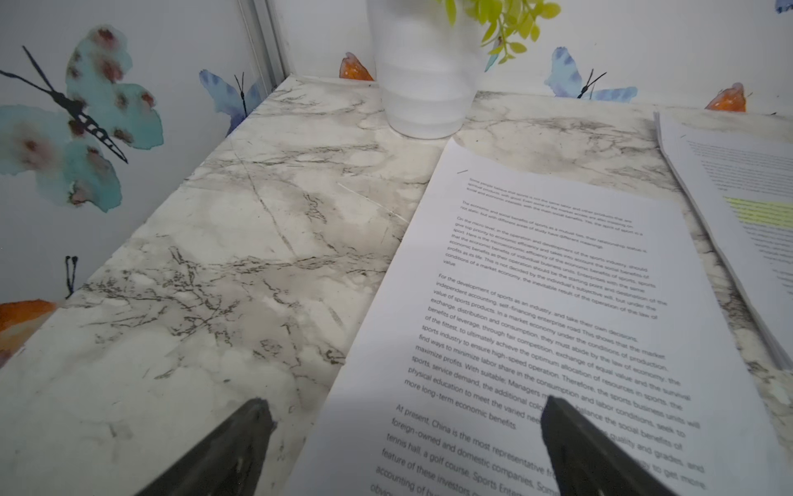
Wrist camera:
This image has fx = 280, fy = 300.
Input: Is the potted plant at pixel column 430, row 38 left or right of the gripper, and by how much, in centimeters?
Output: 2.4 cm right
